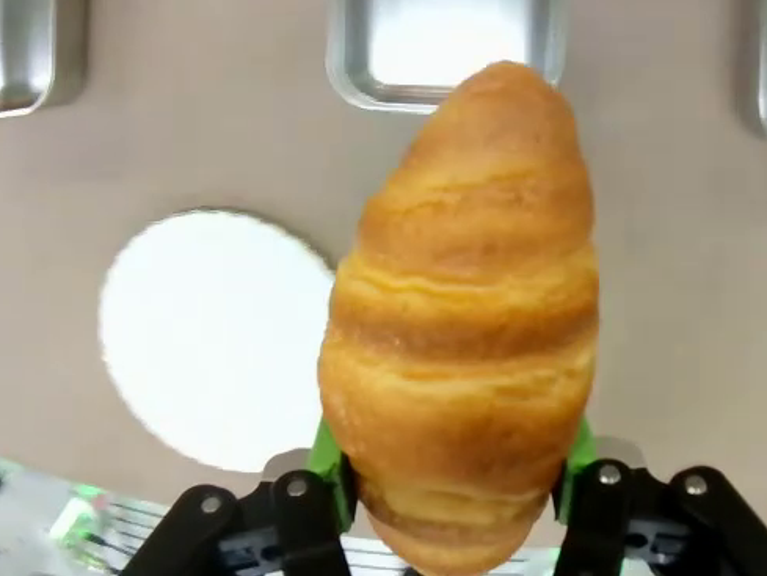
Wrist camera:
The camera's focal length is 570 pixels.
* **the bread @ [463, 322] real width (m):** 0.053
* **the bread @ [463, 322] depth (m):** 0.099
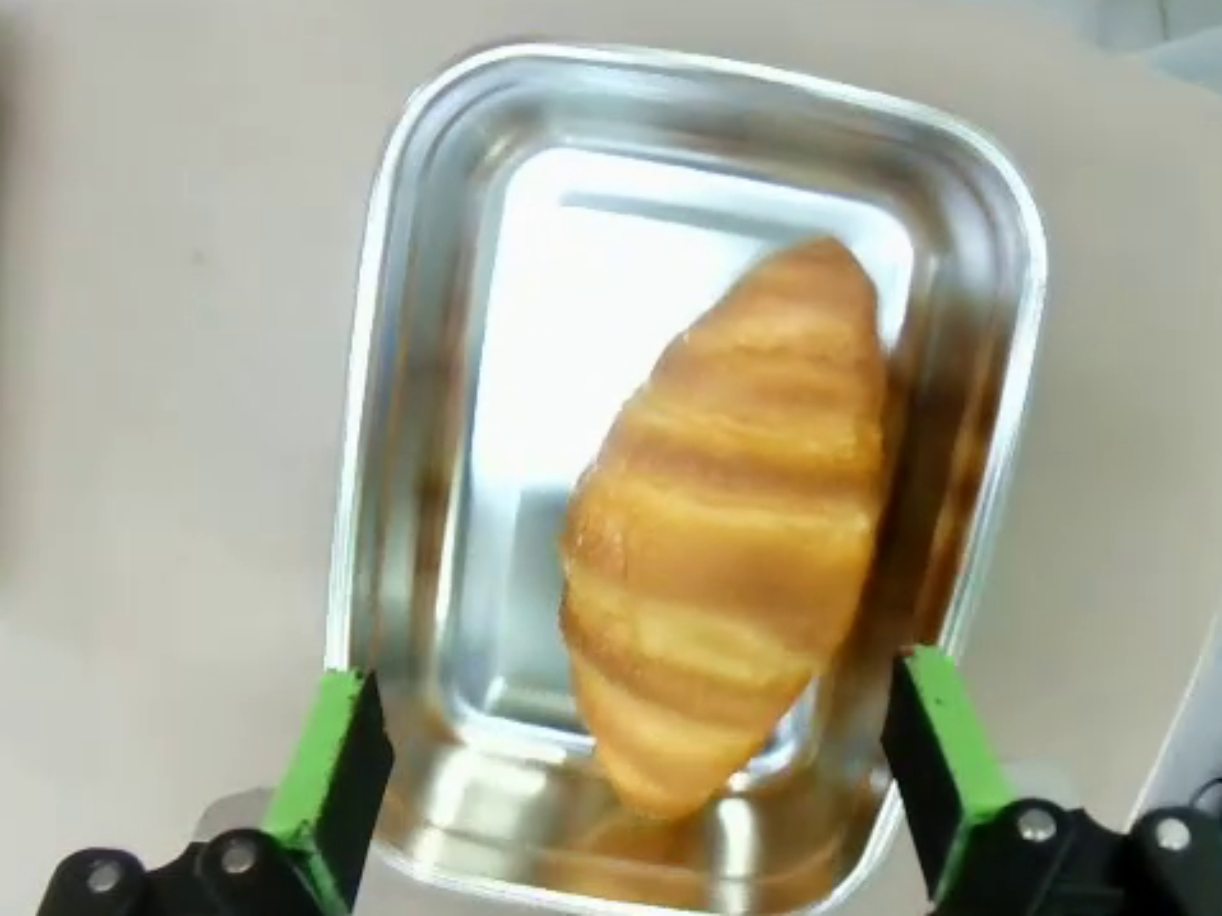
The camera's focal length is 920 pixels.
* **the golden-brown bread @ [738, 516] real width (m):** 0.066
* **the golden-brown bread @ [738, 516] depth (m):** 0.185
